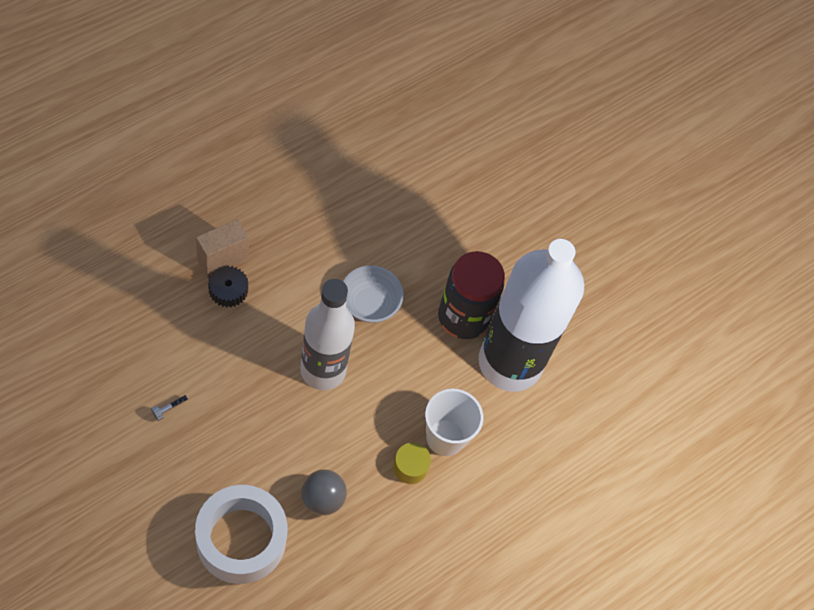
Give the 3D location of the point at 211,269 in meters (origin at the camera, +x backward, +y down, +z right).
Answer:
(-1.758, -0.047, -0.258)

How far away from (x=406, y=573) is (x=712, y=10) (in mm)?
1029

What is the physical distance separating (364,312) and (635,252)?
399 mm

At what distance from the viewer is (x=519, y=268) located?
1.555 metres

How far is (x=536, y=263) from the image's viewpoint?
1.529 m

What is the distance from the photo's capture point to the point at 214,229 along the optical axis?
173.5 centimetres

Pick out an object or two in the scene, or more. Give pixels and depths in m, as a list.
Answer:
- cylinder (412,463): 1.662 m
- bolt (167,407): 1.676 m

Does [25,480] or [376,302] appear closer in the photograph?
[25,480]

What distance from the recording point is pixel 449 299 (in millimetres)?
1710

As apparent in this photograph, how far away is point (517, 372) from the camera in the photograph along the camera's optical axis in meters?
1.699

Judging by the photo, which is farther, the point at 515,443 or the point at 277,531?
the point at 515,443

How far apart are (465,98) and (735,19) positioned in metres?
0.468

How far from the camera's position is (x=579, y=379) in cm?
177.4

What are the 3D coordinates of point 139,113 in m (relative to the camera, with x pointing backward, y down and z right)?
(-1.877, -0.270, -0.378)

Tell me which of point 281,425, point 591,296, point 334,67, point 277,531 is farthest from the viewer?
point 334,67

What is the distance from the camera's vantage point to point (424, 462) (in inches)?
65.53

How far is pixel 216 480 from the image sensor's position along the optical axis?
165.5 centimetres

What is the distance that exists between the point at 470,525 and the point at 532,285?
1.097 ft
